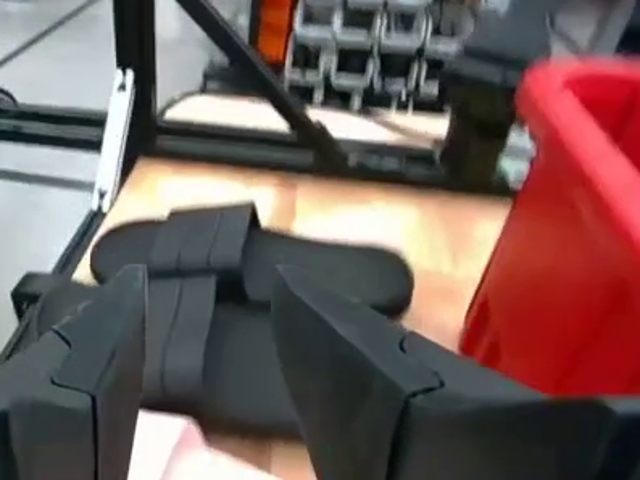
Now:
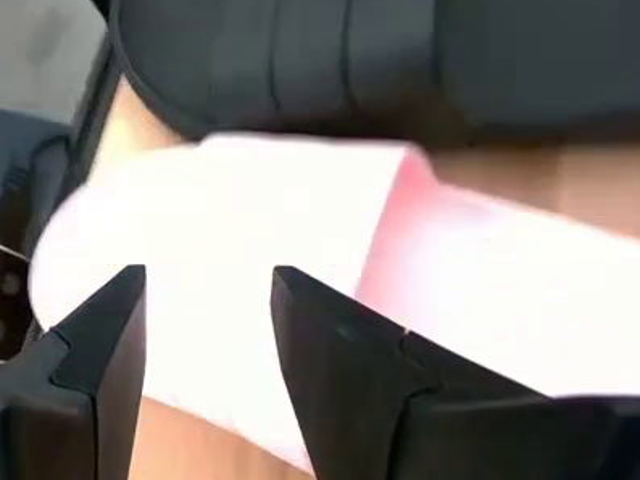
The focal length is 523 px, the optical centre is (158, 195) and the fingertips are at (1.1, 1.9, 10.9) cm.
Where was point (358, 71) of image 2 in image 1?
[169, 376]
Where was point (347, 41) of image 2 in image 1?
[165, 359]
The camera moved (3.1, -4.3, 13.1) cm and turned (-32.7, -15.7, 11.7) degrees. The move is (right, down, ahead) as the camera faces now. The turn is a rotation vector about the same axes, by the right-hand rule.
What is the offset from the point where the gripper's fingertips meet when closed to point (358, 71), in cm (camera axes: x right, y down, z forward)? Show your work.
Match in image 1: (169, 376)
Lens distortion: small
Corrected for the turn = (169, 376) rotated by (32.7, 15.7, -11.7) degrees = (324, 48)
Disparity in x = 324 − 358 = -34 px
Pixels from centre = 324 − 158 = 166 px
Depth = (focal length × move right − pixels from centre × move ahead) / disparity = (523 × 3.1 − 166 × 13.1) / (-34) = (1621.3 − 2174.6) / (-34) = -553.3 / (-34) = 16.3 cm
Right of the camera = (x − centre x) × depth / focal length = (358 − 158) × 16.3 / 523 = 6.2 cm
Down from the camera = (y − centre y) × depth / focal length = (71 − 195) × 16.3 / 523 = -3.9 cm
Offset = (right, down, depth) − fingertips = (6.2, -3.9, 16.3) − (1.1, 1.9, 10.9) = (5.1, -5.8, 5.4) cm
Would the fingertips close on that exact spot? no
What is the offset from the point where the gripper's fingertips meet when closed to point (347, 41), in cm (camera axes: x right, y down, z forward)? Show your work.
Match in image 1: (165, 359)
Lens distortion: small
Corrected for the turn = (165, 359) rotated by (32.7, 15.7, -11.7) degrees = (318, 32)
Disparity in x = 318 − 347 = -29 px
Pixels from centre = 318 − 158 = 160 px
Depth = (focal length × move right − pixels from centre × move ahead) / disparity = (523 × 3.1 − 160 × 13.1) / (-29) = (1621.3 − 2096) / (-29) = -474.7 / (-29) = 16.4 cm
Right of the camera = (x − centre x) × depth / focal length = (347 − 158) × 16.4 / 523 = 5.9 cm
Down from the camera = (y − centre y) × depth / focal length = (41 − 195) × 16.4 / 523 = -4.8 cm
Offset = (right, down, depth) − fingertips = (5.9, -4.8, 16.4) − (1.1, 1.9, 10.9) = (4.8, -6.7, 5.5) cm
Would the fingertips close on that exact spot? no
